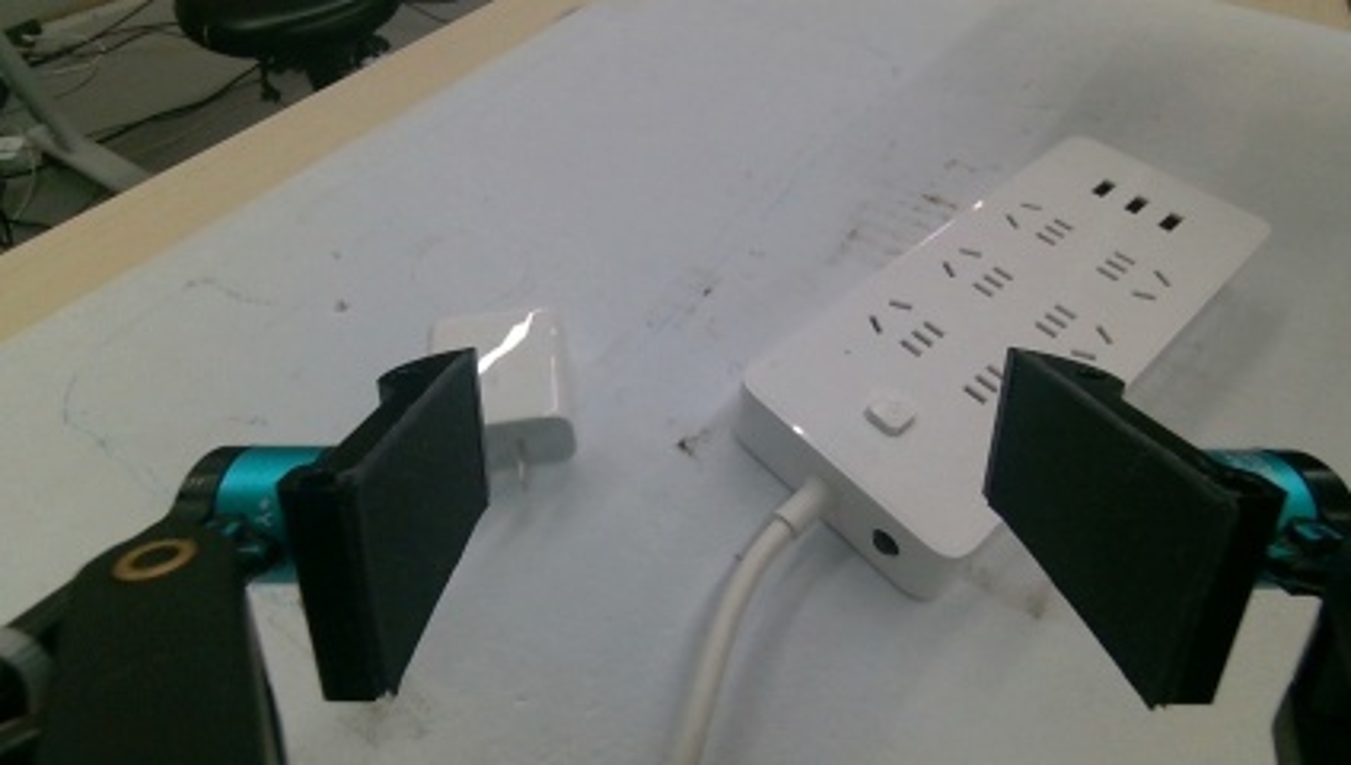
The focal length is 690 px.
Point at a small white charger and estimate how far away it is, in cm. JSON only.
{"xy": [514, 339], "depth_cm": 23.4}
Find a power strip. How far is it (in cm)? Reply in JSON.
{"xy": [1081, 262], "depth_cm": 25.5}
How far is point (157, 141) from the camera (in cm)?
143.1
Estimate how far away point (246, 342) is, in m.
0.269
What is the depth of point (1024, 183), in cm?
28.5
